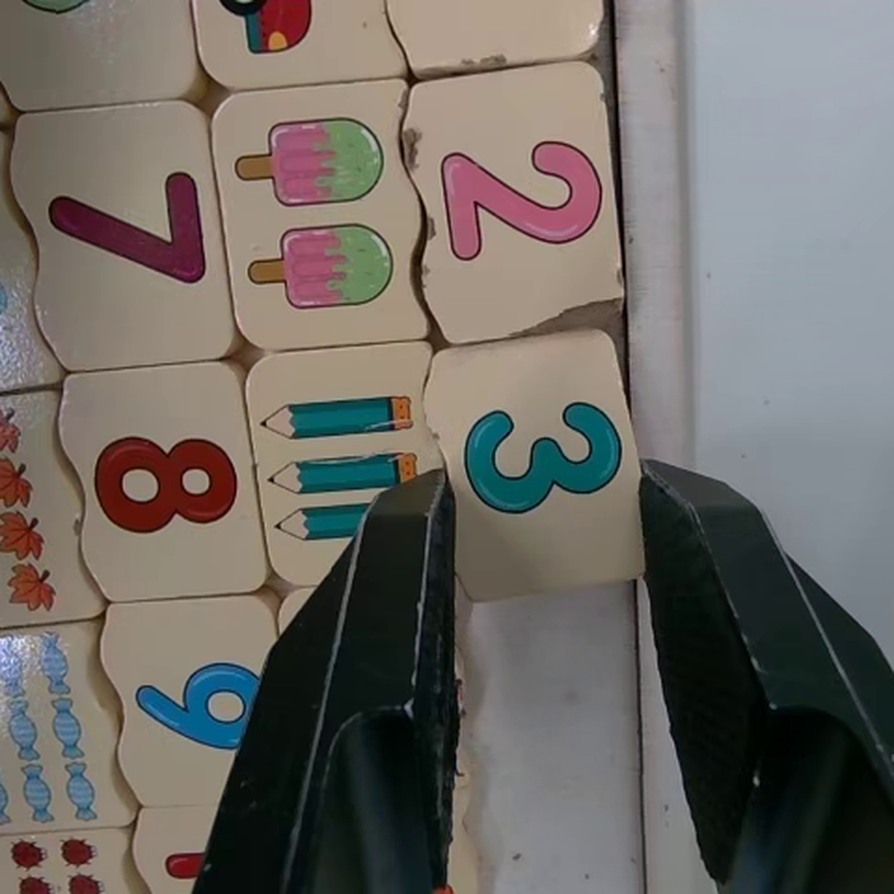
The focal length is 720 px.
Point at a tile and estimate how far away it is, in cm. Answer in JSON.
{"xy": [507, 148], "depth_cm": 9.8}
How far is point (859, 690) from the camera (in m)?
0.061
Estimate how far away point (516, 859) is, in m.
0.120
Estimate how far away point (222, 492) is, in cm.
10.7
